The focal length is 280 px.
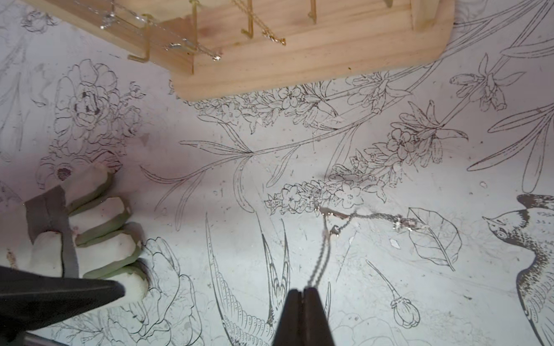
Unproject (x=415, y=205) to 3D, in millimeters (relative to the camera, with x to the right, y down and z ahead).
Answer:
(108, 23, 214)

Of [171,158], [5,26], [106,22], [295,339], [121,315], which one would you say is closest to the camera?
[295,339]

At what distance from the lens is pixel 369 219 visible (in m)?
0.228

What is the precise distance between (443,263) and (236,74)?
22.3 centimetres

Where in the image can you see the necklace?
[331, 229]

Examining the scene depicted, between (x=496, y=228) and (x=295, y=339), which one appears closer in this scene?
(x=295, y=339)

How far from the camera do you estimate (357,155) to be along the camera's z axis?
0.229 meters

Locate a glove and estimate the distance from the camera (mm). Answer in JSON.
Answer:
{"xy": [88, 234], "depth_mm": 340}

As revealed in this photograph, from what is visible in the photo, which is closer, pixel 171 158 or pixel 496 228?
pixel 496 228

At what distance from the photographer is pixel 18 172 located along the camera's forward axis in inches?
15.72

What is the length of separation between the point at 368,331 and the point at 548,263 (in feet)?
0.443

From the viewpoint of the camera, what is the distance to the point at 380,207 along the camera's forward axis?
0.225 meters

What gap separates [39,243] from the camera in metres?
0.370

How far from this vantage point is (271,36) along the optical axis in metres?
0.234

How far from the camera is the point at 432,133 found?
0.675 feet

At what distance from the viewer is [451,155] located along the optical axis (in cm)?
20.2

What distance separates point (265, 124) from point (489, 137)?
0.179 meters

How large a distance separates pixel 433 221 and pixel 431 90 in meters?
0.094

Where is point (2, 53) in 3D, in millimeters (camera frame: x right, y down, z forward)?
(-370, -154, 405)
